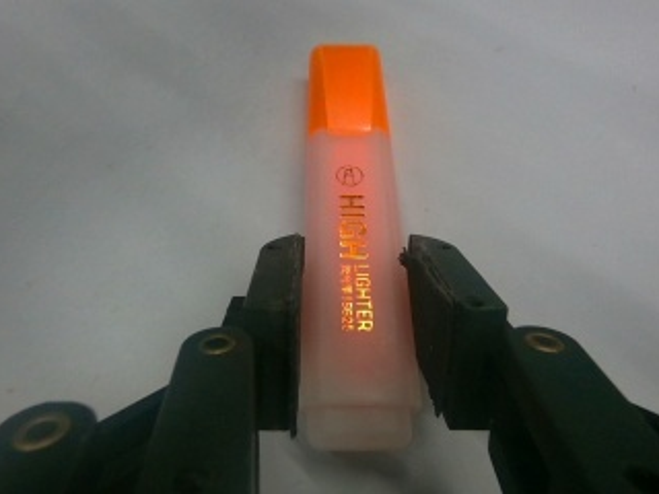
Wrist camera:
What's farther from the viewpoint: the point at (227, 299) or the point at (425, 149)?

point at (425, 149)

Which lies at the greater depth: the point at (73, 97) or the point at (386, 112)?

point at (73, 97)

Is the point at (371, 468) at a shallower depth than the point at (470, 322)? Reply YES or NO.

NO.

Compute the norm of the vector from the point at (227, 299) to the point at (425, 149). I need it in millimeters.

73

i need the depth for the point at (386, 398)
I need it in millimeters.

74

